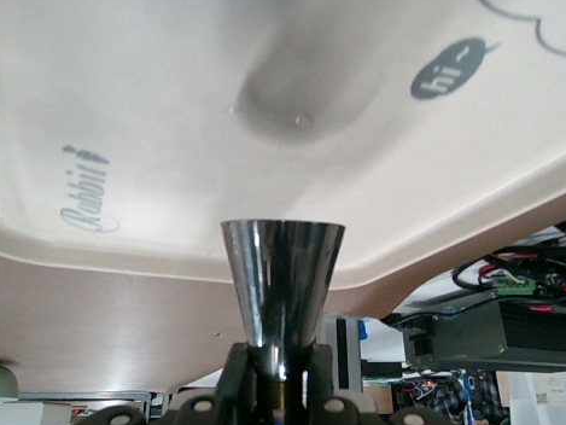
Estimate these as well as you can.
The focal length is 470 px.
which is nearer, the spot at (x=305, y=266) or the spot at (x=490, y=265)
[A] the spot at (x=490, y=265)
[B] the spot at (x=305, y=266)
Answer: B
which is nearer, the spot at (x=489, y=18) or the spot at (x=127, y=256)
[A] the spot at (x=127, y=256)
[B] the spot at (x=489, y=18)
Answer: B
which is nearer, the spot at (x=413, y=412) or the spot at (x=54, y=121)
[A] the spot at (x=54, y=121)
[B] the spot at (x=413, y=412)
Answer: B
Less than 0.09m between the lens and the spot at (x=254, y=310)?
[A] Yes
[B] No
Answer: B
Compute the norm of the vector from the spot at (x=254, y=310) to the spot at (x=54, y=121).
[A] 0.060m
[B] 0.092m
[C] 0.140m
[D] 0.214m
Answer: B
